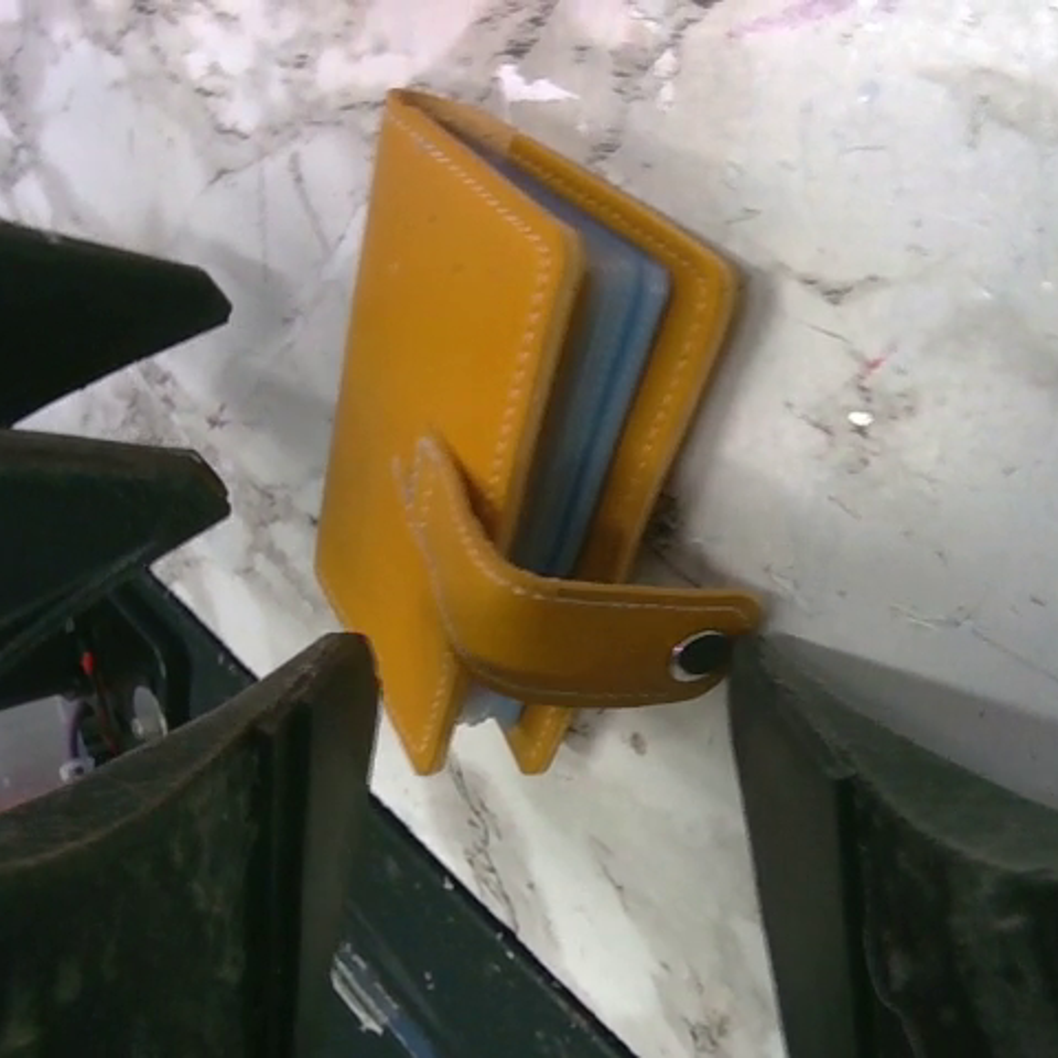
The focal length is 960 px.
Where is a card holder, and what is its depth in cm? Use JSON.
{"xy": [463, 446], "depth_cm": 14.7}
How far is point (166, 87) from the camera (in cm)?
25.9
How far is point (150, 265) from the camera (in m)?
0.204
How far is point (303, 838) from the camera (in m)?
0.108
